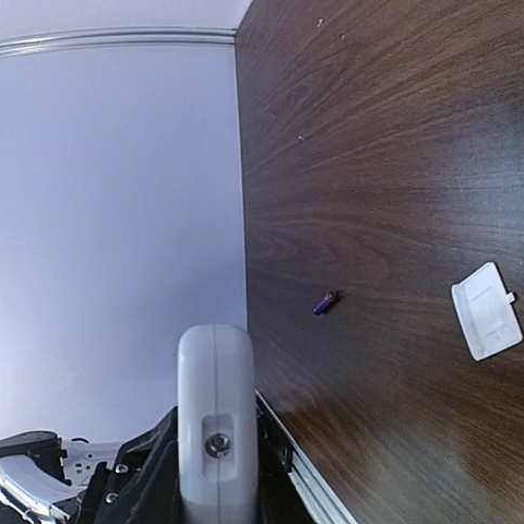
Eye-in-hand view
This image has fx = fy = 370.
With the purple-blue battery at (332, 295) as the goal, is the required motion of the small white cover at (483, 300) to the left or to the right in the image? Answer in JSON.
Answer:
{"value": "left"}
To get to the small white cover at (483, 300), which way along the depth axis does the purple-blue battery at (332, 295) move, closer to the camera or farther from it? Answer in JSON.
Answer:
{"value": "closer"}
